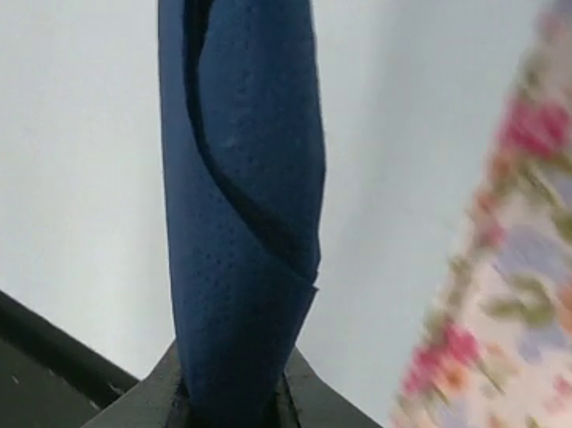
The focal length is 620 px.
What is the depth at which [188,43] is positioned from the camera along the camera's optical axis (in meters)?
0.09

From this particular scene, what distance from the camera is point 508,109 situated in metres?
0.24

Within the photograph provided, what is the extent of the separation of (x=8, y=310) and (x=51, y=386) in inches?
2.65

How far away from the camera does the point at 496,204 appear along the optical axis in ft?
0.81

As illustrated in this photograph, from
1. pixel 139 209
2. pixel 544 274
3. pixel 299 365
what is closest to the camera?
pixel 299 365

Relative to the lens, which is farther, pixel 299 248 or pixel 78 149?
pixel 78 149

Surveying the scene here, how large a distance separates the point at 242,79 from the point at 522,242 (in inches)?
7.47

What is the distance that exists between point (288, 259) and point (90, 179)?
301mm

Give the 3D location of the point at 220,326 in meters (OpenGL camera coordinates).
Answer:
(-0.010, -0.018, -0.095)

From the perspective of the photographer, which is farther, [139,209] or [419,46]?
[139,209]

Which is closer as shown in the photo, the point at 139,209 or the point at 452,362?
the point at 452,362

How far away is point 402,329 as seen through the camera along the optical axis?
0.28m

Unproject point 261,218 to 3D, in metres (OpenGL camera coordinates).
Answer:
(-0.004, -0.001, -0.089)

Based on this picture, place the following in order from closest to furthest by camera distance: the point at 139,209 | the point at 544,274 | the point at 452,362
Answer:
1. the point at 544,274
2. the point at 452,362
3. the point at 139,209

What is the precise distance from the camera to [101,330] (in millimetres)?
398

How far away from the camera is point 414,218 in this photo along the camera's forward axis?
0.882 ft

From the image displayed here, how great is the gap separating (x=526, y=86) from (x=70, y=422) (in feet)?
1.24

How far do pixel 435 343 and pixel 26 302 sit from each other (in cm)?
30.2

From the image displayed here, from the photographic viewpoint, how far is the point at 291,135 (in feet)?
0.28

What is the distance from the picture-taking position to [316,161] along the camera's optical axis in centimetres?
9.0

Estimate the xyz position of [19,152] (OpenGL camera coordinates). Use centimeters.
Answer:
(-17.3, 4.0, -39.4)

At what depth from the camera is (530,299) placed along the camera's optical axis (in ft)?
0.81

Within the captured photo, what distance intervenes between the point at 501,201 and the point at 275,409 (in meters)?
0.17
